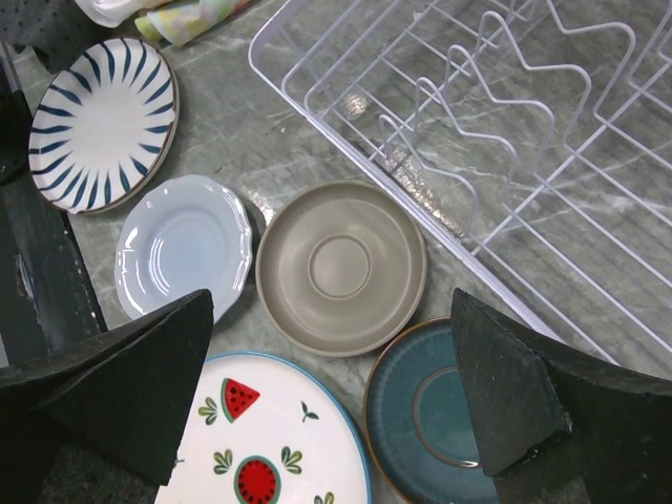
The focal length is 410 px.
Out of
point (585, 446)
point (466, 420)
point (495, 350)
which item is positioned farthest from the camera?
point (466, 420)

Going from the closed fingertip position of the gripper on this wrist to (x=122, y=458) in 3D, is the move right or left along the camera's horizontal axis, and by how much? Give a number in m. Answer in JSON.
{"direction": "left", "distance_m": 0.044}

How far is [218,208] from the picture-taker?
0.375m

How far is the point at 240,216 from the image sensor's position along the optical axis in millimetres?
362

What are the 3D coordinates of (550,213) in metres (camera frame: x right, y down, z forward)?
(0.154, -0.027, 0.306)

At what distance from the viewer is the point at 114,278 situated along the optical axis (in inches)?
15.44

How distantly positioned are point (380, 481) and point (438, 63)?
34.2cm

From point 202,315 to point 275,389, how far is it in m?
0.216

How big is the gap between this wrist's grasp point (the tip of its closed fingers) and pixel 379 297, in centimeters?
18.0

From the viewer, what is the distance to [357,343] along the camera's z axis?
1.057 ft

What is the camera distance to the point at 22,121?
1.645ft

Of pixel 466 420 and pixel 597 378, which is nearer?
pixel 597 378

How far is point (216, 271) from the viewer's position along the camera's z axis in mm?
371

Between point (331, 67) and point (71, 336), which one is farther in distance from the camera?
point (71, 336)

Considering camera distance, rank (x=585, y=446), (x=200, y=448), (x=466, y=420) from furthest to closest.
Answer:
1. (x=200, y=448)
2. (x=466, y=420)
3. (x=585, y=446)

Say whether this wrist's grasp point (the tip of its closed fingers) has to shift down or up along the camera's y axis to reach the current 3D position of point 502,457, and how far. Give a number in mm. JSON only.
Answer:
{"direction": "down", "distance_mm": 32}

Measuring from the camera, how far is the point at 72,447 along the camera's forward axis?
74 millimetres

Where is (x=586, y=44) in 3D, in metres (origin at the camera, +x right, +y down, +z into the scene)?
(0.191, -0.161, 0.321)

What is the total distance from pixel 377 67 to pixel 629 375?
1.155 ft

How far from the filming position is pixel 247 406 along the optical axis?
340mm

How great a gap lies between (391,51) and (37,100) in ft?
1.461

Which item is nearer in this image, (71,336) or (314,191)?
(314,191)

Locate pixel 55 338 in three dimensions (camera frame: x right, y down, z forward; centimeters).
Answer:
(-29.8, 9.1, 42.0)

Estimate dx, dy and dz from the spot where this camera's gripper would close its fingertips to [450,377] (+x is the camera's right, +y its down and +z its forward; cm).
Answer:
(8.3, 7.5, 15.1)

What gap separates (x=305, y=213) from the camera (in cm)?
35.8

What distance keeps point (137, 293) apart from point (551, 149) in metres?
0.381

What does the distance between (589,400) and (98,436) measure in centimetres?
9.0
